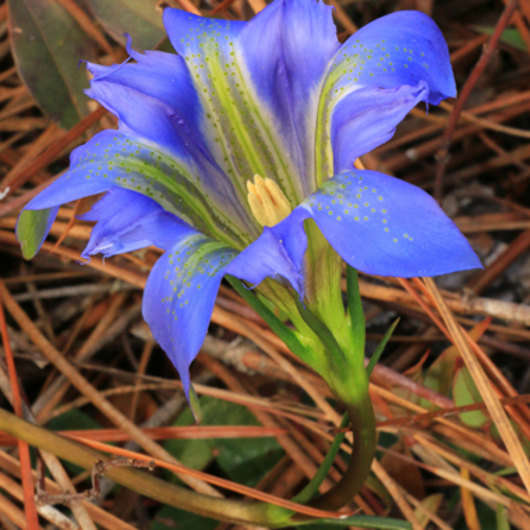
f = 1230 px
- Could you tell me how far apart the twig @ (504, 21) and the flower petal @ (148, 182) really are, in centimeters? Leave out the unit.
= 7.0
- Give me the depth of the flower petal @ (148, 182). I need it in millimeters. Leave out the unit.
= 142
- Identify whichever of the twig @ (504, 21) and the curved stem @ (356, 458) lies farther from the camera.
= twig
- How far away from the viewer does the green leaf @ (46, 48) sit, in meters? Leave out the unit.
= 0.192
